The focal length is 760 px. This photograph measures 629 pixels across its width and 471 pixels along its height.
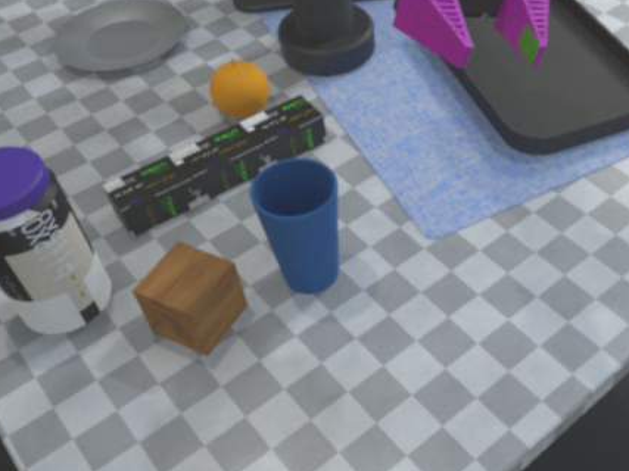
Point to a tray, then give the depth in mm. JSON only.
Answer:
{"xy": [564, 84], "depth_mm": 792}

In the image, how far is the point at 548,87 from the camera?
2.596ft

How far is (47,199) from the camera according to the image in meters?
0.58

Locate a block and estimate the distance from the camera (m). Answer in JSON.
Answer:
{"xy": [192, 298], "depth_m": 0.594}

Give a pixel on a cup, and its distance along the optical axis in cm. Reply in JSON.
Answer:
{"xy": [307, 234], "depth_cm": 58.5}

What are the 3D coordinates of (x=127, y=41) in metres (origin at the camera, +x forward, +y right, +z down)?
(0.936, -0.216, -0.229)

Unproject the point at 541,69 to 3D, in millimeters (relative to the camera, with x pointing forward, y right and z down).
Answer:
(813, 252, -185)

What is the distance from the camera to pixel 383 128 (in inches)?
30.77

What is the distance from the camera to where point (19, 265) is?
0.59m

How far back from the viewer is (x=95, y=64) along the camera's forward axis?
0.90 m

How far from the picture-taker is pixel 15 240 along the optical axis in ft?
1.87

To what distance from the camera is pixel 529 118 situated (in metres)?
0.76

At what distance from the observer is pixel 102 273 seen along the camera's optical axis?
2.161 ft

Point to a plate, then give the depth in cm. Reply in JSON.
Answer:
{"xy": [120, 34], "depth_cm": 94.8}
